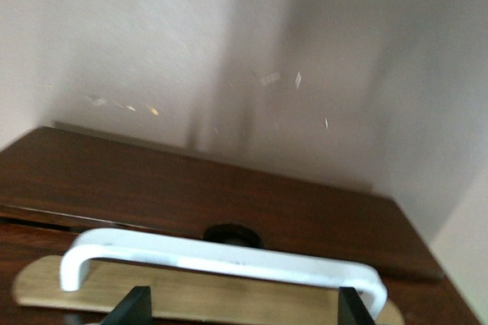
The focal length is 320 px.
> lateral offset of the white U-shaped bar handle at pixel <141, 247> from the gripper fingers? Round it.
5cm to the left
